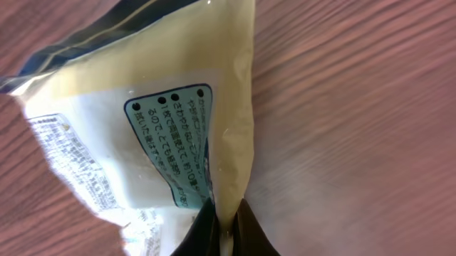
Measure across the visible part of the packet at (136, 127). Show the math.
Real span ≈ 16.9 cm
Opposite edges: (31, 127), (252, 127)
Span in pixels = 252 − 31 = 221 px
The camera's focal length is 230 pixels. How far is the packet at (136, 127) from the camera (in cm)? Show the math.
Distance from the camera = focal length × real span ÷ span in pixels = 230 × 16.9 ÷ 221 = 17.6 cm
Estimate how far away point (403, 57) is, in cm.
18.0
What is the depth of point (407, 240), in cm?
23.4
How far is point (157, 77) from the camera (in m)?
0.162
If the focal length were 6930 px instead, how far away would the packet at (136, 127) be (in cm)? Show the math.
Distance from the camera = focal length × real span ÷ span in pixels = 6930 × 16.9 ÷ 221 = 529.9 cm
